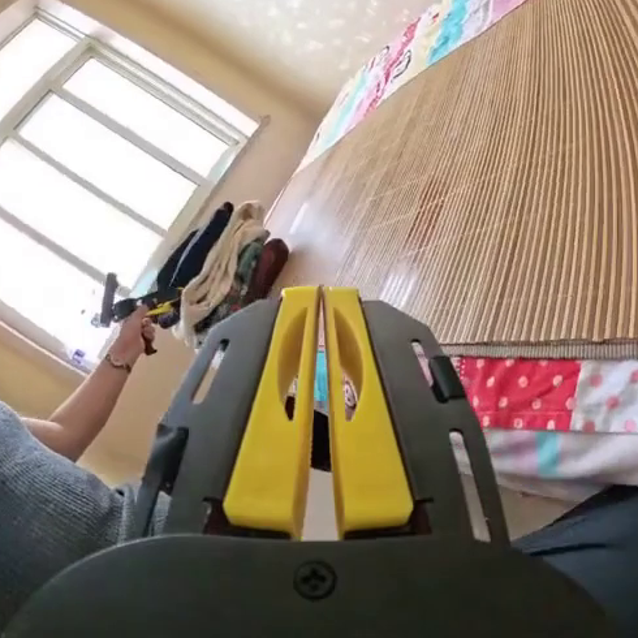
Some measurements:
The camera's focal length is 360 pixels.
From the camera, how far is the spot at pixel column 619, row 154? ~24.5cm
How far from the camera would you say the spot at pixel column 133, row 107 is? ~189.7cm
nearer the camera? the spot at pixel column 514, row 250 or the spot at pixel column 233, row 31 the spot at pixel column 514, row 250
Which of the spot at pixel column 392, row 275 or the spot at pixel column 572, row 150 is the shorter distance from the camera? the spot at pixel column 572, row 150
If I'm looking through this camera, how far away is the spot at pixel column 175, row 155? ~201.2cm
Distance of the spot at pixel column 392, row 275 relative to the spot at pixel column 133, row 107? ~228.5cm
